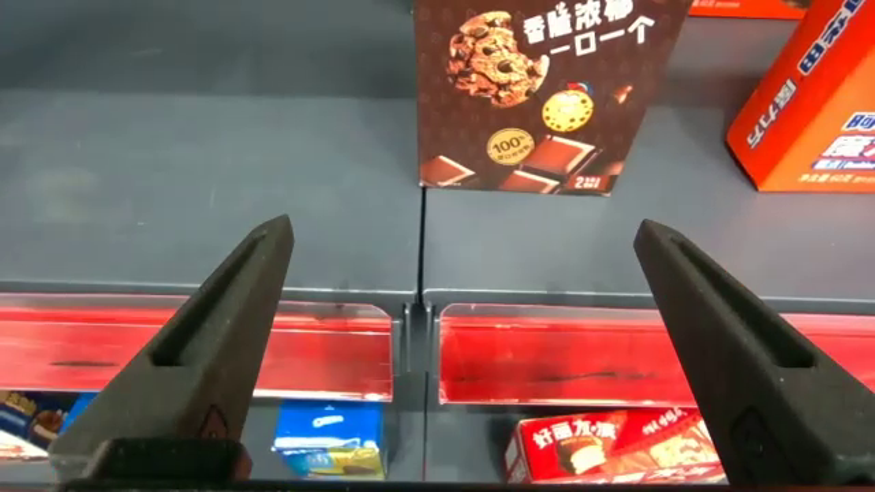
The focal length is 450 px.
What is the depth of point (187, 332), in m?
0.082
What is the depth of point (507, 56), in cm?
16.5
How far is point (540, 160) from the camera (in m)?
0.201
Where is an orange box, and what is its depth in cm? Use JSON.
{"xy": [800, 138], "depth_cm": 19.6}
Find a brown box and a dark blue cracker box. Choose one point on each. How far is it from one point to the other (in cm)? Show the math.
Brown box: pixel (539, 69), depth ≈ 16.8 cm
Dark blue cracker box: pixel (330, 431), depth ≈ 41.4 cm
Offset across the image ≈ 27.6 cm
Depth offset = 41.4 − 16.8 = 24.6 cm
Straight-line distance = √(offset across the image² + depth offset²) = √(27.6² + 24.6²) = 37.0 cm
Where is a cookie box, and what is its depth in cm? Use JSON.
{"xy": [626, 446], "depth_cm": 43.6}
